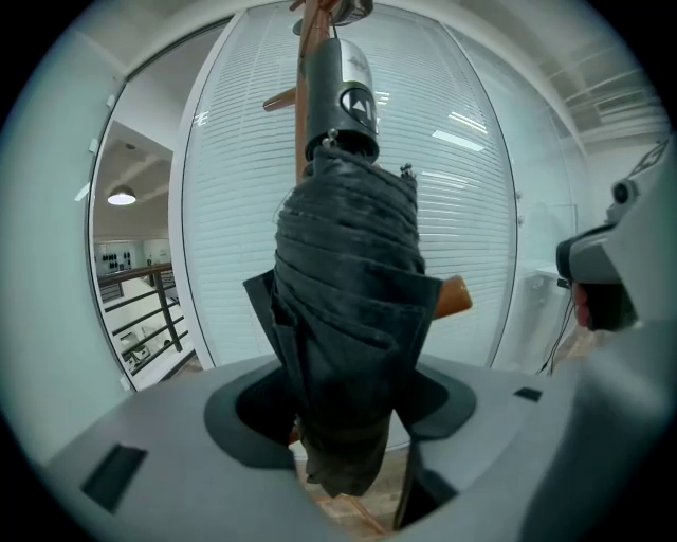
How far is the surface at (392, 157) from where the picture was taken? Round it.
34 centimeters
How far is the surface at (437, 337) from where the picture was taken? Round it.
44 centimeters
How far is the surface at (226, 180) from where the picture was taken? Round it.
32 centimeters
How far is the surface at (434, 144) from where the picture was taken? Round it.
34 centimeters
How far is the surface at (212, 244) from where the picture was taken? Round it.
34 centimeters
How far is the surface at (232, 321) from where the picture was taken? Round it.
37 centimeters
